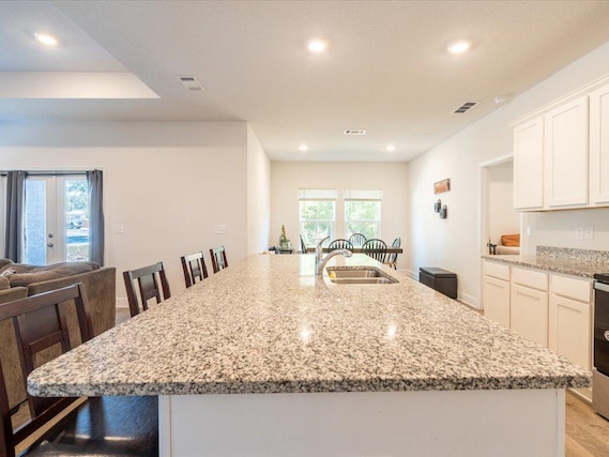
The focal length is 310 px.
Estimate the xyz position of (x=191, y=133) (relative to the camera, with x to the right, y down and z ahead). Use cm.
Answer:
(-163, -137, 461)

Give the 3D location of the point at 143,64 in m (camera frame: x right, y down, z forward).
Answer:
(-1.48, -1.52, 2.98)

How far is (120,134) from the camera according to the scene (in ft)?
15.3

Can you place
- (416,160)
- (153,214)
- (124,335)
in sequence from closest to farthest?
(124,335) → (153,214) → (416,160)

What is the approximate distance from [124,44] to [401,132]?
383 centimetres

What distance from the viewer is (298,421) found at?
2.26 feet

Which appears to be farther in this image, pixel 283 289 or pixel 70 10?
pixel 70 10

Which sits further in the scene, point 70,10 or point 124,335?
point 70,10

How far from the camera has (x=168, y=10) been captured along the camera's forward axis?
2.19 meters

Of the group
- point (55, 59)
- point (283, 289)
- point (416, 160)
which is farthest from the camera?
point (416, 160)

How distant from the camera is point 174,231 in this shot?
15.2 feet

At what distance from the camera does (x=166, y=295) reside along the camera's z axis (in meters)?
2.03

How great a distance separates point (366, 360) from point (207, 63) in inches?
120

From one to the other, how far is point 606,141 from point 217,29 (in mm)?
2920

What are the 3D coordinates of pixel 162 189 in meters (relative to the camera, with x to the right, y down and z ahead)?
(-2.06, -0.56, 4.65)

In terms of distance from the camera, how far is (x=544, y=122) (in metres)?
2.68

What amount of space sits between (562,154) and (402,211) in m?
5.11

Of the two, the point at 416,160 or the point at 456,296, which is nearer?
the point at 456,296

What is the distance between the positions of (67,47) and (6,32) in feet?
1.44

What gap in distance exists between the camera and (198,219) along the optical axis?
15.2 ft

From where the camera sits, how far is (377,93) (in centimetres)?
349

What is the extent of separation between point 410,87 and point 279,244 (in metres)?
4.81

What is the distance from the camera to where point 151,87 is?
11.4ft
